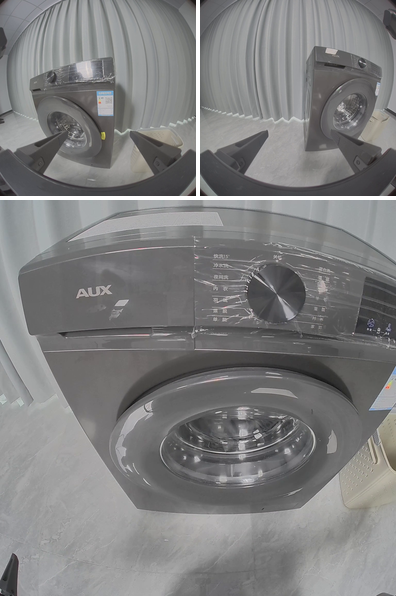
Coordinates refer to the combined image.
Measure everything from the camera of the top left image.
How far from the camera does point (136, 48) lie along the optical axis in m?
0.614

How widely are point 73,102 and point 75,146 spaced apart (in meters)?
0.364

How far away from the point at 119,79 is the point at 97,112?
60.7cm

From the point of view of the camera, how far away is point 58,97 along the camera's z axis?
0.978ft

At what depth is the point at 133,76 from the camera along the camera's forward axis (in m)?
0.741

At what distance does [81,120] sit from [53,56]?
106.8cm

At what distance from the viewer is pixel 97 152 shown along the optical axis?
0.363m

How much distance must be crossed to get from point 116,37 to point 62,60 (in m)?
0.759

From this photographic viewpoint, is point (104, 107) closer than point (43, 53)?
Yes

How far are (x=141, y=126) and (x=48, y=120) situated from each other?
3.728ft

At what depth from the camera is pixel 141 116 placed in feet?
2.630

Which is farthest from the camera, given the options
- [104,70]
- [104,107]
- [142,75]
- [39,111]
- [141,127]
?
[141,127]

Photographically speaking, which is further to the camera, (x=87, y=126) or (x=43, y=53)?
(x=43, y=53)

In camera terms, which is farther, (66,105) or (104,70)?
(66,105)

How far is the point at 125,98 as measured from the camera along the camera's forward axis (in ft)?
2.497

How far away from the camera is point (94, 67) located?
24.2 centimetres

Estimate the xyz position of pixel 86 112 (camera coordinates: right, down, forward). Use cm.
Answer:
(-5.3, 6.5, 30.2)

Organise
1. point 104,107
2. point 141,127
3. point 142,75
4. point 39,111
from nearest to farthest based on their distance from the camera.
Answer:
point 104,107 < point 39,111 < point 142,75 < point 141,127

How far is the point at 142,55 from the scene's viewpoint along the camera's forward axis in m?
0.612

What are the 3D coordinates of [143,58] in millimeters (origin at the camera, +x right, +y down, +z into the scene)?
(539, -465, 615)

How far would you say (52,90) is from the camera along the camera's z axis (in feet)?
1.016

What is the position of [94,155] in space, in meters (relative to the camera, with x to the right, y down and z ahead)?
(-0.026, 0.407, 0.382)

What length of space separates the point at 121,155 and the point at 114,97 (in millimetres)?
714
